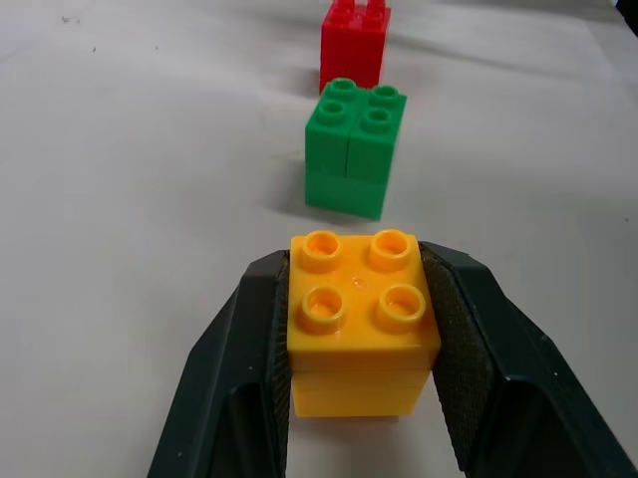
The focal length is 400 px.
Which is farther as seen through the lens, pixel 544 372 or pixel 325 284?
pixel 325 284

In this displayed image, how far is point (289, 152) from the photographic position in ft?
0.597

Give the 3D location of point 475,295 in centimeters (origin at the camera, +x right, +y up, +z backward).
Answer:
(2.8, -1.0, -7.1)

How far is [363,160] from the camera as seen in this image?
13.7 centimetres

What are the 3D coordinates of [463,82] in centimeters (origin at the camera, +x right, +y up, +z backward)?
(8.3, 9.2, -22.6)

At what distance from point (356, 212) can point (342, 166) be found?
0.022 meters

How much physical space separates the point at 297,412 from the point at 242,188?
0.312 ft

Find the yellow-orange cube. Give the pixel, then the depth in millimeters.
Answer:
[361, 318], 82 millimeters

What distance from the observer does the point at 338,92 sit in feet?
0.461

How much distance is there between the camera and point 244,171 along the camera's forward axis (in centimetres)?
17.2

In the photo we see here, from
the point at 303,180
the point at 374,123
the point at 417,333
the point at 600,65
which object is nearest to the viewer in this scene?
the point at 417,333

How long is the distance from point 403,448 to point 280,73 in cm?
20.4

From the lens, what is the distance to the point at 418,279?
9.0 cm

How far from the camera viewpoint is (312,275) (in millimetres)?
91

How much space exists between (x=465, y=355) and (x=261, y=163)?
5.18 inches

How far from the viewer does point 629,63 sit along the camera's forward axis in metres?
0.250

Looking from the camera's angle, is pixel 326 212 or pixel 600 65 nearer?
pixel 326 212

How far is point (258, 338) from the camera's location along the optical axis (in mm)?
65
